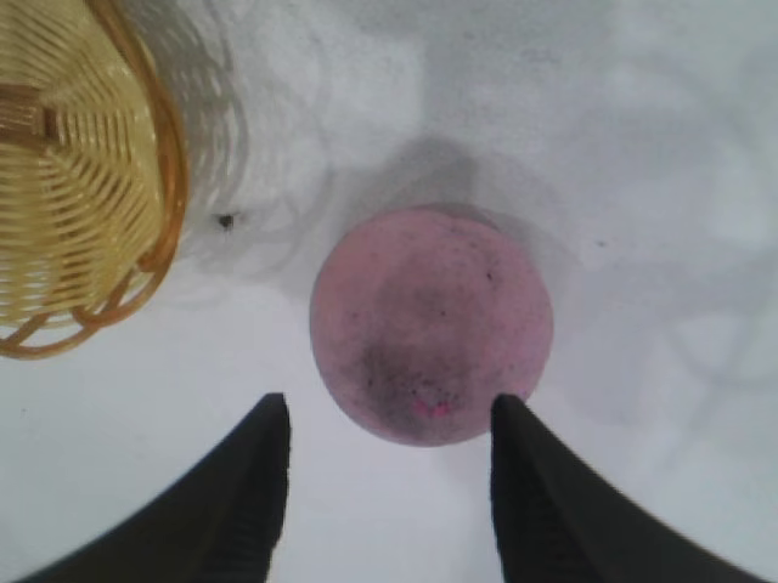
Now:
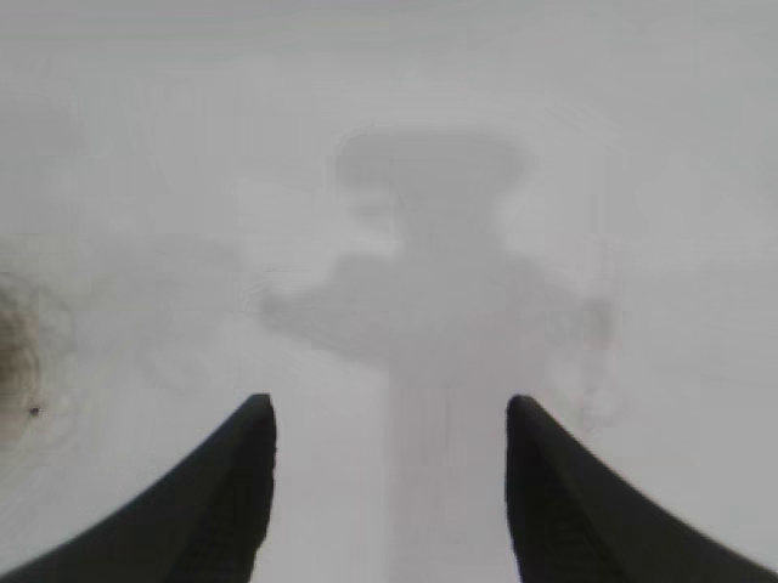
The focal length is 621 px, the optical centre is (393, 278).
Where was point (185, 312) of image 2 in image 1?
[531, 113]
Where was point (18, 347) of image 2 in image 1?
[214, 104]
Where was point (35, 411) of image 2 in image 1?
[227, 217]
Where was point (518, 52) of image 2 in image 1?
out of view
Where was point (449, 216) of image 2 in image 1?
out of view
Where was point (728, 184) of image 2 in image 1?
out of view
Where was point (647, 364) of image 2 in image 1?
out of view
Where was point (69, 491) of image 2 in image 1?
[260, 347]
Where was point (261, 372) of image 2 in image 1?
[632, 252]
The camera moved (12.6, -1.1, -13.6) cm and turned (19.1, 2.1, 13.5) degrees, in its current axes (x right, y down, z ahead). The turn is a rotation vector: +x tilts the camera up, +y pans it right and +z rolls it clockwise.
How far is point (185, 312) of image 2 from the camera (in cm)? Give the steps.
Same point in image 1: (531, 113)
Lens distortion: small
With the camera's turn undone = (531, 113) rotated by (-19.1, -2.1, -13.5) degrees = (486, 299)
Parallax in x = 486 − 185 = 301 px
Pixels from centre = 486 − 393 = 93 px
Depth = (focal length × move right − pixels from centre × move ahead) / parallax = (621 × 12.6 − 93 × (-13.6)) / 301 = (7824.6 − (-1264.8)) / 301 = 9089.4 / 301 = 30.2 cm
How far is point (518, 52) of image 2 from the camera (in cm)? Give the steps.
Same point in image 1: out of view, so can't triangulate
Depth ≈ 29.1 cm
